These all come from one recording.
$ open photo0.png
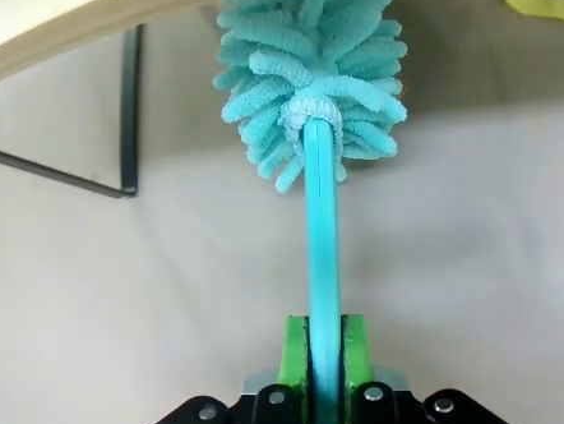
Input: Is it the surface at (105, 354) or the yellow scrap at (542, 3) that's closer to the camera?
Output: yellow scrap at (542, 3)
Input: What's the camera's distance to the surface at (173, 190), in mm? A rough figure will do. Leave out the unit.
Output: 277
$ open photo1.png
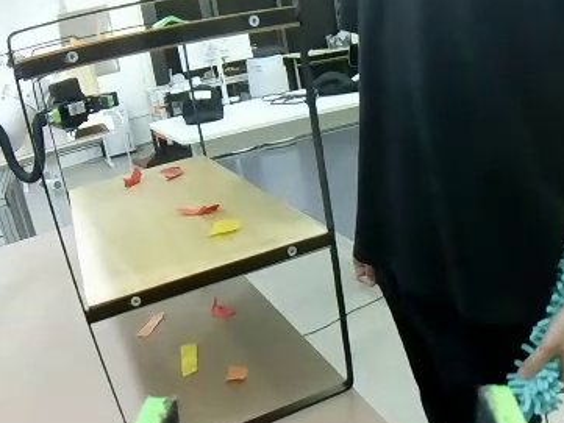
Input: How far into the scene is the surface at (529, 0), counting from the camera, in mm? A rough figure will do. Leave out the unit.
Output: 508
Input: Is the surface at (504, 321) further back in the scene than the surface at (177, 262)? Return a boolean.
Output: True
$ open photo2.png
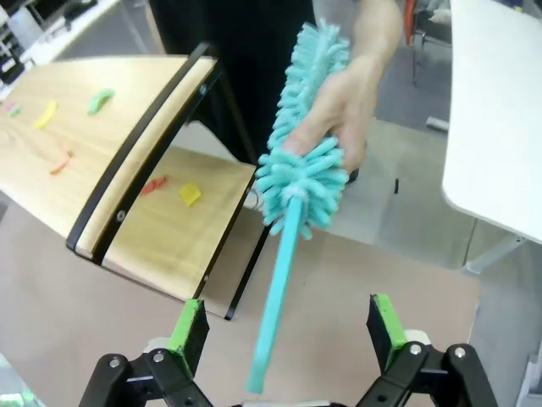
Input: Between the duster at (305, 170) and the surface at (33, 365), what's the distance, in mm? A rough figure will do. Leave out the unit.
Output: 819
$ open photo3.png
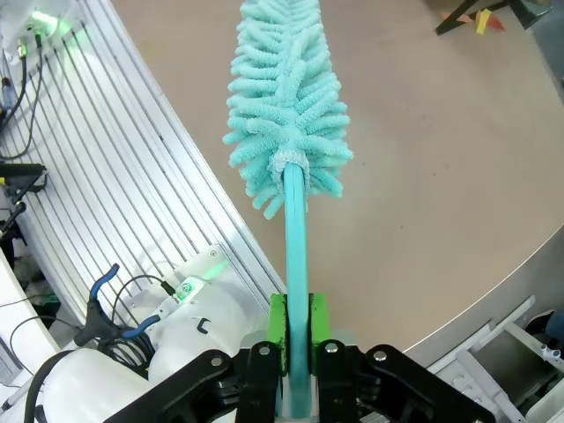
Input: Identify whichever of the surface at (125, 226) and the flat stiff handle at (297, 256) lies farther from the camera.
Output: surface at (125, 226)
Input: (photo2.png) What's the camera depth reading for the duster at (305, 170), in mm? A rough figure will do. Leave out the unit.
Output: 217
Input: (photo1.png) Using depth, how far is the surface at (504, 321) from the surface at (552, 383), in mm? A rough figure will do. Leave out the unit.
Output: 122
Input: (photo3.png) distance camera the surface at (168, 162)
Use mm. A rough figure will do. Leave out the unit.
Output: 556
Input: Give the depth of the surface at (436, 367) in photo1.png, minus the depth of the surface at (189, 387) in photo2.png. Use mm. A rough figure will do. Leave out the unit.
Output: 689
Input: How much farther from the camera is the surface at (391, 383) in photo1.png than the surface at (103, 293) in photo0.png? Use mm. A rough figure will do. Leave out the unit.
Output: 1367
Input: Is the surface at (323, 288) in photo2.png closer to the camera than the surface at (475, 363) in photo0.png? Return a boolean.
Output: False
